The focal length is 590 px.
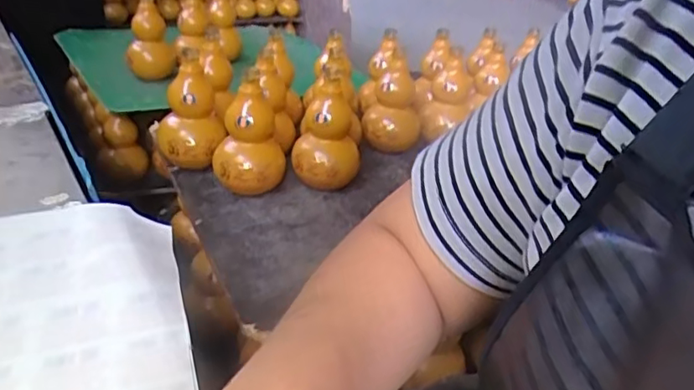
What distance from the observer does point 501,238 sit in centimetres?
28.6

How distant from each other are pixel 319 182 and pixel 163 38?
1.941 ft

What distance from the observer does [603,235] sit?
221 mm

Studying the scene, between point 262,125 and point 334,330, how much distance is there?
1.843ft

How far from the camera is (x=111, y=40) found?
1.488m

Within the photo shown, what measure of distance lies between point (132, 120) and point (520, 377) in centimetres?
106.7

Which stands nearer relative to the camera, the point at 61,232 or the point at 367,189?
the point at 61,232

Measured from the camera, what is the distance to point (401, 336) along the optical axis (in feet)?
0.951

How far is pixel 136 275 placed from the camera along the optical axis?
1.555ft

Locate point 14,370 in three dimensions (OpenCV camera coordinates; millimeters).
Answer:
(-219, 116, 387)

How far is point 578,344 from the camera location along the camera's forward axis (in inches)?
8.50

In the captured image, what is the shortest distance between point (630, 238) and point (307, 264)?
536 millimetres

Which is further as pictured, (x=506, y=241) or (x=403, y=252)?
(x=403, y=252)

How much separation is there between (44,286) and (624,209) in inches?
16.38

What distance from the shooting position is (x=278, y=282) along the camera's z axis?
0.682 metres

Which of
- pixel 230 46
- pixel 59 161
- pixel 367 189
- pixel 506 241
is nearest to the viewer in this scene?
pixel 506 241

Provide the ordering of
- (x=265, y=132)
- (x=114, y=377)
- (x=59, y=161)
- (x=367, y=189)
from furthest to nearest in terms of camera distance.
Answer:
(x=367, y=189), (x=265, y=132), (x=59, y=161), (x=114, y=377)

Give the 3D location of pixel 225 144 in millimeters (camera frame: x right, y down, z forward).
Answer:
(-169, -71, 821)

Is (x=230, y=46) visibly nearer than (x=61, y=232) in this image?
No

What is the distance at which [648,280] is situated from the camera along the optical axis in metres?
0.199

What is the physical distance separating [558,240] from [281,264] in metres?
0.506

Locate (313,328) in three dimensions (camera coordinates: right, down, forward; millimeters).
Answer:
(-15, 59, 261)

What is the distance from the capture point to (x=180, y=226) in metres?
0.983
